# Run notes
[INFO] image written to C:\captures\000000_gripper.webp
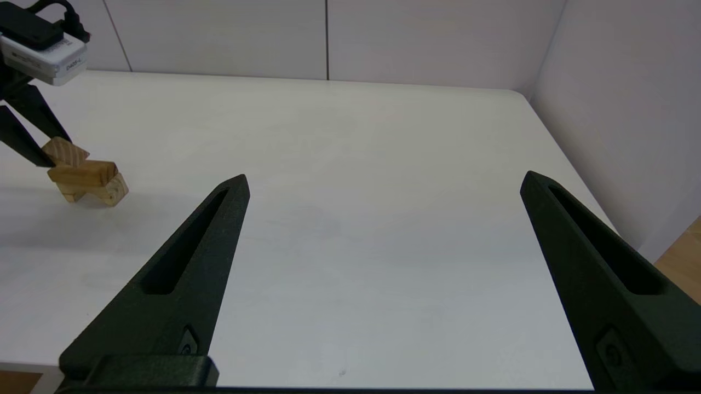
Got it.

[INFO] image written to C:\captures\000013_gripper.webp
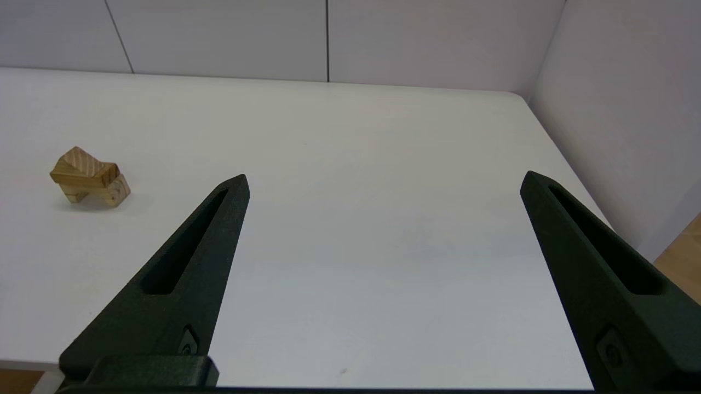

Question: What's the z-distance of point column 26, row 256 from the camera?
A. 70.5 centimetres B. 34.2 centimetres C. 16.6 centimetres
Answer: B

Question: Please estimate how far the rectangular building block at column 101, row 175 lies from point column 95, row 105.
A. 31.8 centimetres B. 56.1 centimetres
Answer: A

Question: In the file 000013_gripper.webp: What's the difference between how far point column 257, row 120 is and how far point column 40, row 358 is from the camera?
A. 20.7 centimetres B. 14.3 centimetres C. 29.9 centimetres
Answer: C

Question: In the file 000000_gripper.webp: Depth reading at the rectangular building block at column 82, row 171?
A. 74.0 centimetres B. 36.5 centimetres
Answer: B

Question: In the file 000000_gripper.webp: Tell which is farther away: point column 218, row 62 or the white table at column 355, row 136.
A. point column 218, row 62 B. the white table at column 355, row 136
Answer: A

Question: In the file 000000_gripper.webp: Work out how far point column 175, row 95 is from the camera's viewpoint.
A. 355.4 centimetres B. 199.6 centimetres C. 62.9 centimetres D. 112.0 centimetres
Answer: C

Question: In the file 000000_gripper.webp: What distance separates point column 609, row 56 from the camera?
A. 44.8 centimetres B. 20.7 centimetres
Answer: A

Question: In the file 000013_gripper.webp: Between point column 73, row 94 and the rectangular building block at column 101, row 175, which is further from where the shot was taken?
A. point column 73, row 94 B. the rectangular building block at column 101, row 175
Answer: A

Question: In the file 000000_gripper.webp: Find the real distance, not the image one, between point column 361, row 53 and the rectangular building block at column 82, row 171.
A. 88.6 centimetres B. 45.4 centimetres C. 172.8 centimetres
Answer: B

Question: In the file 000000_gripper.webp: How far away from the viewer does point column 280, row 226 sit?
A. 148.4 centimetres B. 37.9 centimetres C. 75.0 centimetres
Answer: B

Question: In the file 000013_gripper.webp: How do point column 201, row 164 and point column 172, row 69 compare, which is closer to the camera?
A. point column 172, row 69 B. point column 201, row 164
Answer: B

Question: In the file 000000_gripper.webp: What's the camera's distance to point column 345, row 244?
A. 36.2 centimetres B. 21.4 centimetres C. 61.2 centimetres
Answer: A

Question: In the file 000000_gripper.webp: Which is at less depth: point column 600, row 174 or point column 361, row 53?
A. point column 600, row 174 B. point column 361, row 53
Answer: A

